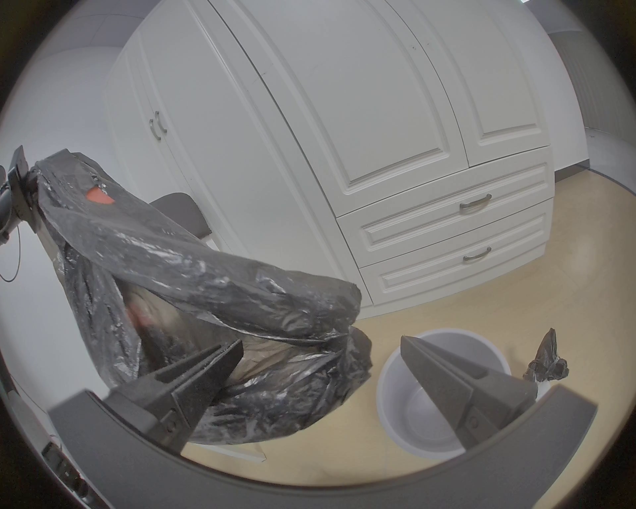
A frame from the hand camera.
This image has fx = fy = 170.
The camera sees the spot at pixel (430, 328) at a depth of four hundred ninety-five millimetres.
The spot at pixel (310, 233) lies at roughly five hundred ten millimetres from the camera.
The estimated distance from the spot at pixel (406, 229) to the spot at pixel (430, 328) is three hundred fifty-four millimetres.
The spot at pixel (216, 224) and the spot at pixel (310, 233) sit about three hundred forty-two millimetres from each other.
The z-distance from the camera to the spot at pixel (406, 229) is four hundred forty-nine millimetres.
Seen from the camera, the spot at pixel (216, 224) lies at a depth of five hundred forty-eight millimetres.
